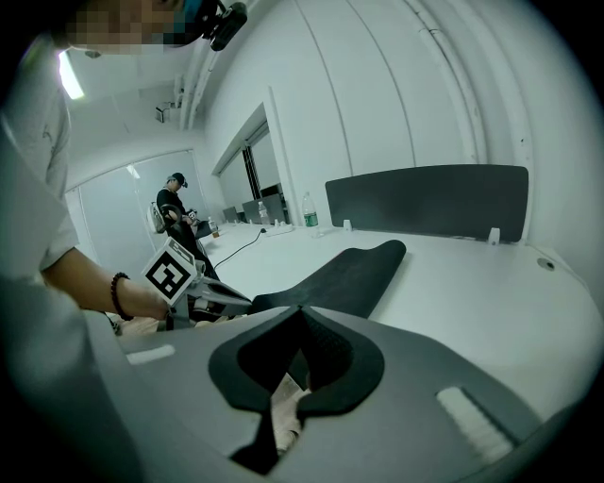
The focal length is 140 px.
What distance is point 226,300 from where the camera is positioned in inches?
8.59

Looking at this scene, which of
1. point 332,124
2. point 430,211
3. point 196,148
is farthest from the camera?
point 196,148

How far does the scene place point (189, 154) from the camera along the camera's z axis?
200.2 centimetres

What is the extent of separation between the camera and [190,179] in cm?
213.3

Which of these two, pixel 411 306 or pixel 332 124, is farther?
pixel 332 124

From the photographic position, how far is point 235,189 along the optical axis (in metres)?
2.06

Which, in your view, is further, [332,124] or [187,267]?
[332,124]

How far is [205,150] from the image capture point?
2.16 metres

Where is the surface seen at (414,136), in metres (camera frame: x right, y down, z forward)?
(0.441, -0.407, 0.400)

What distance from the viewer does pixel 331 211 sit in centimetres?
70.7

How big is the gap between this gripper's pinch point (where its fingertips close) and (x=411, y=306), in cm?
25.4

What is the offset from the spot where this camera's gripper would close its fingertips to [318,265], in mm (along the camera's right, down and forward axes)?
(58, 29, 340)

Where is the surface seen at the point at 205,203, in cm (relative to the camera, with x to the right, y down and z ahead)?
(-186.2, -69.7, 239.1)

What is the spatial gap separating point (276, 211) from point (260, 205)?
0.17 meters

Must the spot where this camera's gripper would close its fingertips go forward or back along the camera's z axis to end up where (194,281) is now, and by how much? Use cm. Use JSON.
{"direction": "forward", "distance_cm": 8.4}

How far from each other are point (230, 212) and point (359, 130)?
6.591 feet

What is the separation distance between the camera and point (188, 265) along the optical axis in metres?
0.17

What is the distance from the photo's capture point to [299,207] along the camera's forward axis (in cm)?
101.6

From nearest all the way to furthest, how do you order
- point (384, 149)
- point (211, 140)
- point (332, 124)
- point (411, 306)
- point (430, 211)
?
point (411, 306) < point (430, 211) < point (384, 149) < point (332, 124) < point (211, 140)

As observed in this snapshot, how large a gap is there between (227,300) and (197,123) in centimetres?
346.2

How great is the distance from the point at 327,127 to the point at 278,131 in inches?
15.80

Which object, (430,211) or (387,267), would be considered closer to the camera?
(387,267)

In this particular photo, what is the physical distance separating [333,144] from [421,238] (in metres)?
0.60

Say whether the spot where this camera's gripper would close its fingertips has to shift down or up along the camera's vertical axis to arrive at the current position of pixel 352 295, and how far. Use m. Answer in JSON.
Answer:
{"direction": "down", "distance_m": 0.058}

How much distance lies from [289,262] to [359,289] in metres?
0.29

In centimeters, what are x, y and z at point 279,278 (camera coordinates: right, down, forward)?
(-6.9, 11.9, 42.3)

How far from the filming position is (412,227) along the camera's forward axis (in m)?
0.46
